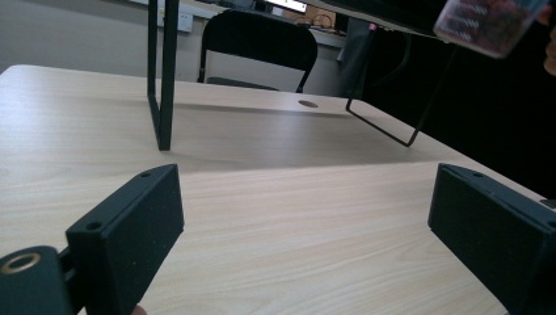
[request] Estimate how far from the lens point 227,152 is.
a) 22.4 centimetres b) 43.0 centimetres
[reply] b
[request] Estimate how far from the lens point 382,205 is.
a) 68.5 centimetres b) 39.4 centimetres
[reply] b
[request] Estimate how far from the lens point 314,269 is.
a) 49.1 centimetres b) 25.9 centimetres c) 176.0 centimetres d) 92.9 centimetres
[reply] b
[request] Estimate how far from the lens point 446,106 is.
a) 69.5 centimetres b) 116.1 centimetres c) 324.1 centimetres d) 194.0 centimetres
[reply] b
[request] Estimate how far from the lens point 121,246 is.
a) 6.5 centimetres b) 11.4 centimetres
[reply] a
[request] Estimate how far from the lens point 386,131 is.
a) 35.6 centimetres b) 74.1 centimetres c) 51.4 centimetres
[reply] b
